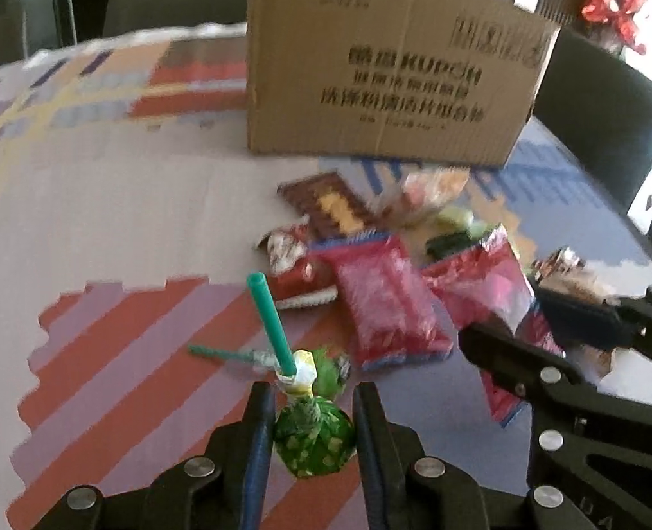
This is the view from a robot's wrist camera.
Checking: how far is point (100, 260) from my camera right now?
Roughly 0.213 metres.
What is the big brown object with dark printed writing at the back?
It is a cardboard box.
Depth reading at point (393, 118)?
0.285 metres or so.
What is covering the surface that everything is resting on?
A patterned tablecloth
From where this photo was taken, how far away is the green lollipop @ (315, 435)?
It's roughly 0.097 metres from the lens.
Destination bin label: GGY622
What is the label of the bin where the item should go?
The bin label is GGY622.
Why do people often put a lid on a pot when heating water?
A lid keeps the heat in, so the water boils faster.
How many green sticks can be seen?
Two
